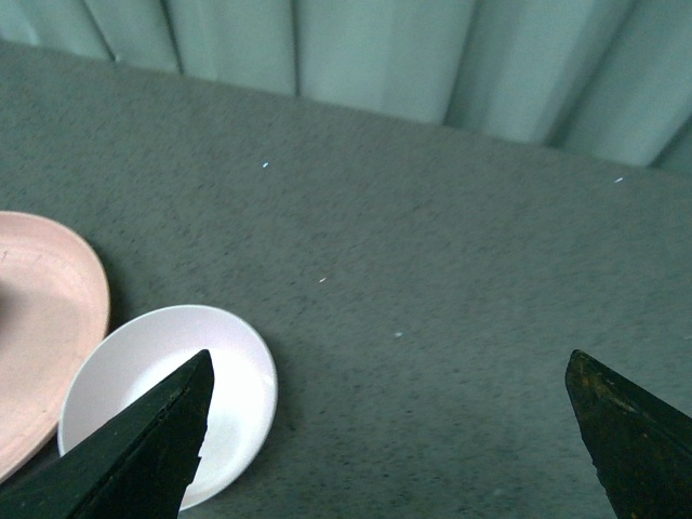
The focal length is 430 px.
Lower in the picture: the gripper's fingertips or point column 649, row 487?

point column 649, row 487

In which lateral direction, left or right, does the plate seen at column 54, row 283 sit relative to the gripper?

left

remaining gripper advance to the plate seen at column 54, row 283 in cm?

~20.9 centimeters

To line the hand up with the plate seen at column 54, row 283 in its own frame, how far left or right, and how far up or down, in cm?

left by 24.0 centimeters, then down by 11.3 centimeters

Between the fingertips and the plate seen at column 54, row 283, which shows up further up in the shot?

the plate seen at column 54, row 283

